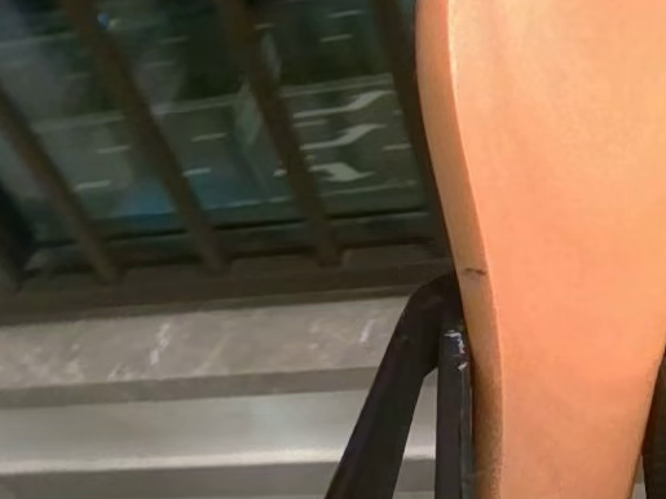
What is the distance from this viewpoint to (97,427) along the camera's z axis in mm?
1099

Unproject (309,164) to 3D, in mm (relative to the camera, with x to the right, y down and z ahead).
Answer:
(-18, -83, 863)

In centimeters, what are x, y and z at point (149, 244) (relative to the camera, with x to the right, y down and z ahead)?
(-19.6, -0.3, 99.1)

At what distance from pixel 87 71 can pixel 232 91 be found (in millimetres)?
139

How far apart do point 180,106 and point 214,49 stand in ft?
0.258

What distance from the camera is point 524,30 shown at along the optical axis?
12.9cm

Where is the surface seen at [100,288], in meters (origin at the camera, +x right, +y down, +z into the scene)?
(-0.256, 0.047, 1.017)

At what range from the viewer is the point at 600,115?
5.00 inches

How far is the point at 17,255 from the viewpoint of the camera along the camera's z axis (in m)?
1.063

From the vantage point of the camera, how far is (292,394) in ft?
3.257

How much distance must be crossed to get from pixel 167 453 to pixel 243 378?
25.7 centimetres

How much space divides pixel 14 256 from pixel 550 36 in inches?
39.84

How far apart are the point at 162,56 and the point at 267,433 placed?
18.47 inches

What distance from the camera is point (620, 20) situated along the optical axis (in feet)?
0.418

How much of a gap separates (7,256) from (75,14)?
14.63 inches

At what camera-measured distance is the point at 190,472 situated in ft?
3.684

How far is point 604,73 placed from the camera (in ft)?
0.419

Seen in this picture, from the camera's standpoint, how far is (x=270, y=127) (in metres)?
0.826
